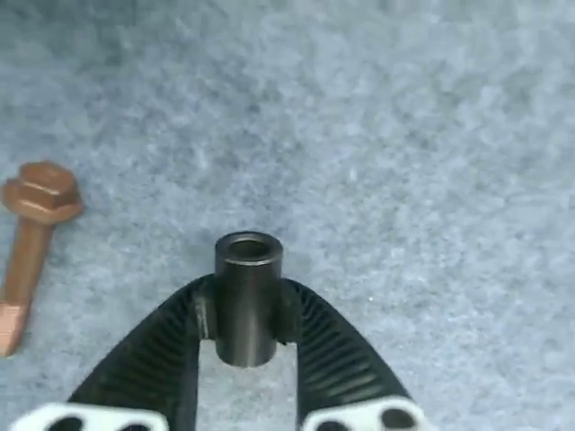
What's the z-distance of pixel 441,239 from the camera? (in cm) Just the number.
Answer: 13.2
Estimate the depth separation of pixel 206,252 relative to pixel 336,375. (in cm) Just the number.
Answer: 4.7
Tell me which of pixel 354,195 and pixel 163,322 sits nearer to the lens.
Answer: pixel 163,322
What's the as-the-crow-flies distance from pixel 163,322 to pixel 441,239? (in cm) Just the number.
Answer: 8.8
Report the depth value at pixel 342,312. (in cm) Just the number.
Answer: 14.3
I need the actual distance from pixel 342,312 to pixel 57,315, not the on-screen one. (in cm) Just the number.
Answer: 10.1
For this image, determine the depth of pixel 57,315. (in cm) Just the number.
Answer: 14.3
